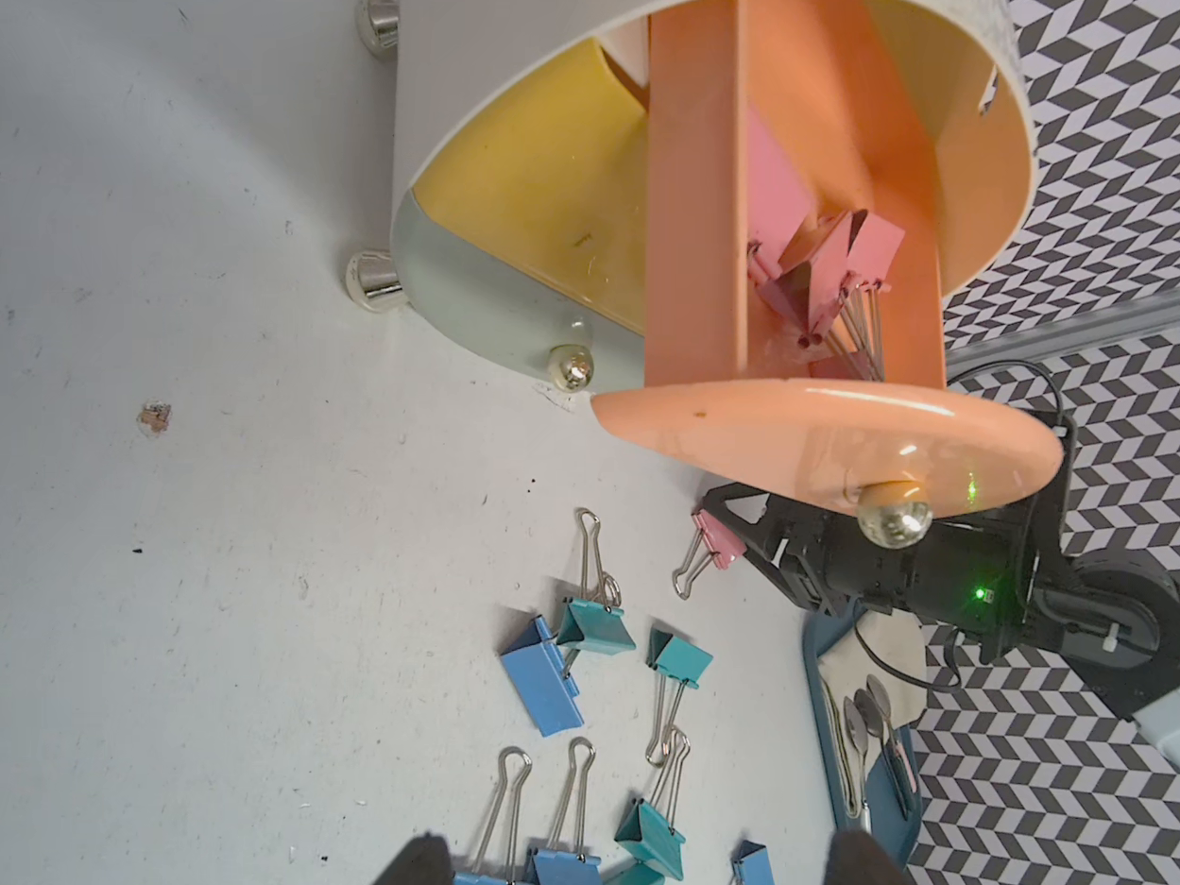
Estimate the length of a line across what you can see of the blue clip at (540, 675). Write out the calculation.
Physical size ≈ 5.4 cm
Opposite edges: (520, 636), (568, 729)
Size in the image = sqrt((568 - 520)^2 + (729 - 636)^2) = 105 px
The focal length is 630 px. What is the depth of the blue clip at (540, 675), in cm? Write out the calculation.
Distance from the camera = focal length * physical size / size in the image = 630 * 5.4 / 105 = 32.4 cm
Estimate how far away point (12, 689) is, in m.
0.190
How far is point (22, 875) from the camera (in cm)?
18.6
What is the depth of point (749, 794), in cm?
50.2
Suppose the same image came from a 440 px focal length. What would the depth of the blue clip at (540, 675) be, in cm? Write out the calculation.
Distance from the camera = focal length * physical size / size in the image = 440 * 5.4 / 105 = 22.6 cm
